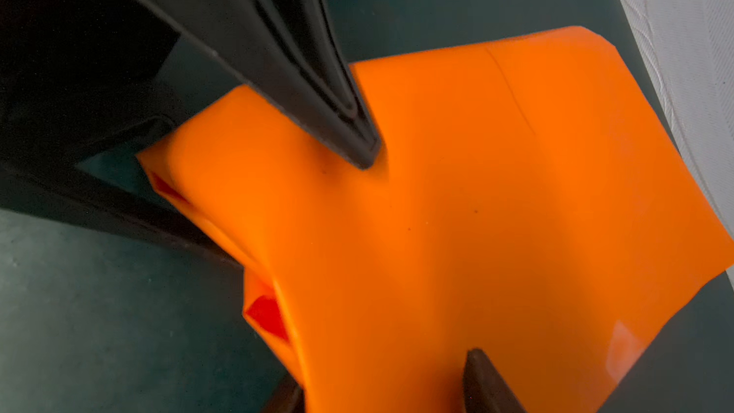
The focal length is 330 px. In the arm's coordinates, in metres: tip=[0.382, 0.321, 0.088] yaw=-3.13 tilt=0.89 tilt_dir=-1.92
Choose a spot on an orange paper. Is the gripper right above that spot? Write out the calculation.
Orange paper: pixel (525, 235)
Where the gripper would land: (380, 374)
Offset right in the image ≈ 0.061 m
Offset up in the image ≈ 0.043 m
Image right, in the arm's axes = (cos(yaw), sin(yaw)) = (cos(-3.13), sin(-3.13)) = (-1.000, -0.012)
Image up, in the arm's axes = (-sin(yaw), cos(yaw)) = (0.012, -1.000)
Move = offset right · image right + offset up · image up = 0.061 · (-1.000, -0.012) + 0.043 · (0.012, -1.000) = (-0.060, -0.044) m
Target = tip + move = (0.382, 0.321) + (-0.060, -0.044) = (0.322, 0.277) m
Distance to move = √((-0.060)² + (-0.044)²) = 0.074 m
Lined up (within 0.02 m)? 0.074 ≥ 0.02, so no
